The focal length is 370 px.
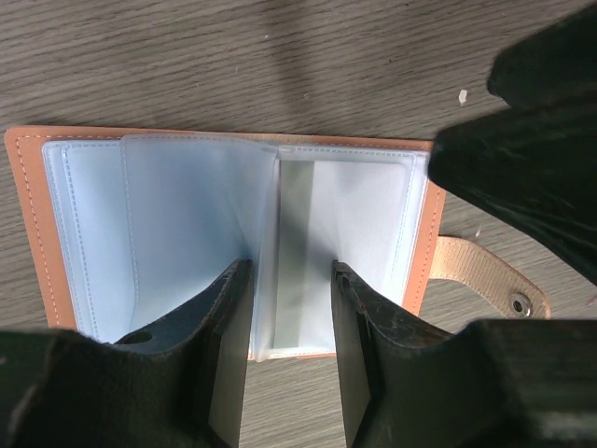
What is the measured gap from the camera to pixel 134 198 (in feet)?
0.43

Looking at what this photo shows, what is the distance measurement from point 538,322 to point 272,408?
17.8 centimetres

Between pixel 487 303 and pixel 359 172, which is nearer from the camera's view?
pixel 359 172

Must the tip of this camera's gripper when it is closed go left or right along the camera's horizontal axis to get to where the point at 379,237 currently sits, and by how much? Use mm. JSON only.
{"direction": "right", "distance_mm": 36}

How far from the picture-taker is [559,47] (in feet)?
0.28

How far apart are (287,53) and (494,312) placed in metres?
0.16

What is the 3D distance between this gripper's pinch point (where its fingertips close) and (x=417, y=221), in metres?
0.06

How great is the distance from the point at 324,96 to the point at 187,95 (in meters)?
0.05

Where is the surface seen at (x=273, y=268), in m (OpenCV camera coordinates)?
(-0.010, 0.017, 0.147)

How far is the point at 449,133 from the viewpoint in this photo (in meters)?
0.08

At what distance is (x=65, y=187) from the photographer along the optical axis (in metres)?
0.13

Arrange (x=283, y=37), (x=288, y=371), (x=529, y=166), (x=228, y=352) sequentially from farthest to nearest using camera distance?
(x=288, y=371) → (x=283, y=37) → (x=228, y=352) → (x=529, y=166)

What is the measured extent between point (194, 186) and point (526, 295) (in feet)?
0.42

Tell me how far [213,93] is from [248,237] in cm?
5.3

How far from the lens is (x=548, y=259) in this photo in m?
0.18

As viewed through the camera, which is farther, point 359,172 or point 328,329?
point 328,329

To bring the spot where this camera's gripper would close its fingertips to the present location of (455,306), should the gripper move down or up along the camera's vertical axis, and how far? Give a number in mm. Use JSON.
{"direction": "down", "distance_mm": 22}

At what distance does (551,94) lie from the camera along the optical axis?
2.48 inches

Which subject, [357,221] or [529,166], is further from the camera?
[357,221]

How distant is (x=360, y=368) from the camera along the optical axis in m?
0.08

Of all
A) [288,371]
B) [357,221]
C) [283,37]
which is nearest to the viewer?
[283,37]

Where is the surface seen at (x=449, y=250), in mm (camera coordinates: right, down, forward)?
(67, 11, 163)

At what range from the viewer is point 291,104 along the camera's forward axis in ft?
0.43

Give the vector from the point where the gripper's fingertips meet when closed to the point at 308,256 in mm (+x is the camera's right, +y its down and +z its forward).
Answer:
(7, -6, -2)

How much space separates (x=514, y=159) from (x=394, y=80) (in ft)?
0.26

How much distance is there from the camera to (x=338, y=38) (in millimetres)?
126

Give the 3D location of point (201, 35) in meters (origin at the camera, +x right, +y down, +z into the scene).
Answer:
(-0.032, -0.063, 0.119)
